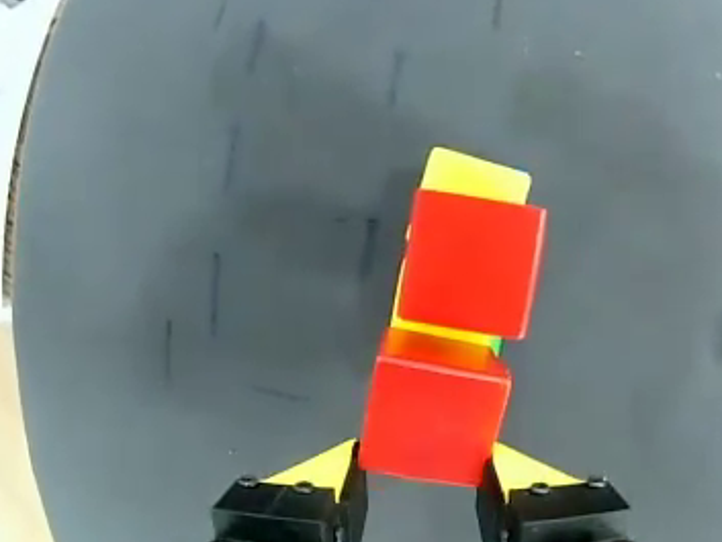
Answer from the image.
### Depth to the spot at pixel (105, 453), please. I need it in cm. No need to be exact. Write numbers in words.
twenty-seven centimetres

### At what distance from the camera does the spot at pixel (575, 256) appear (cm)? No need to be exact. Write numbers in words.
twenty centimetres

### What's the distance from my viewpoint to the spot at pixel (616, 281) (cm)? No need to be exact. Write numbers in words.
nineteen centimetres

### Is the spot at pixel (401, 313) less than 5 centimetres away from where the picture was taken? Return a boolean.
false

